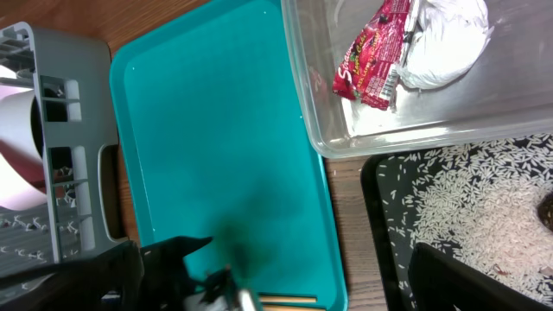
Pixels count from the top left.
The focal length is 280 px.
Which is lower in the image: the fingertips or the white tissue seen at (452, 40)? The fingertips.
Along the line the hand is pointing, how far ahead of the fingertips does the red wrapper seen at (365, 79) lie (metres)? 0.21 m.
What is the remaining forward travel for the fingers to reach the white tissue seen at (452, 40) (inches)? 7 in.
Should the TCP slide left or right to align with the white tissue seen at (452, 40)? Right.
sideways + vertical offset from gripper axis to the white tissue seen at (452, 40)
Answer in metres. 0.14 m right / 0.06 m up.
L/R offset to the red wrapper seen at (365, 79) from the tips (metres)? 0.09 m right.
